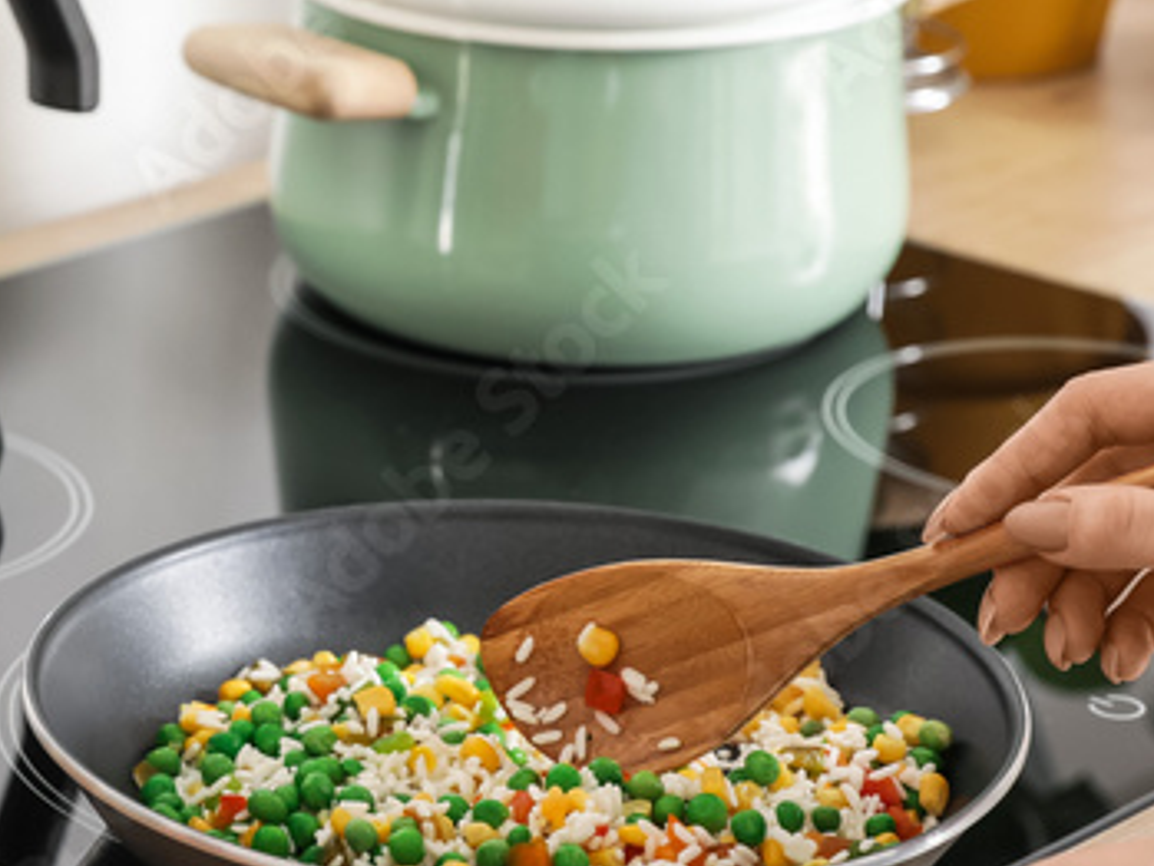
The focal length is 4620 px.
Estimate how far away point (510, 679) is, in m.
1.232
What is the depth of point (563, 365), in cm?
150.0
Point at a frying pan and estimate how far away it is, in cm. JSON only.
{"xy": [457, 580], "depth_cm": 129.7}
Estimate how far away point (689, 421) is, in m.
1.478
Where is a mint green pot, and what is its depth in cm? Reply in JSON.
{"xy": [610, 190], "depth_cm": 143.9}
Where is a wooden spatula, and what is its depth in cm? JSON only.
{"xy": [808, 613], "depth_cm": 119.7}
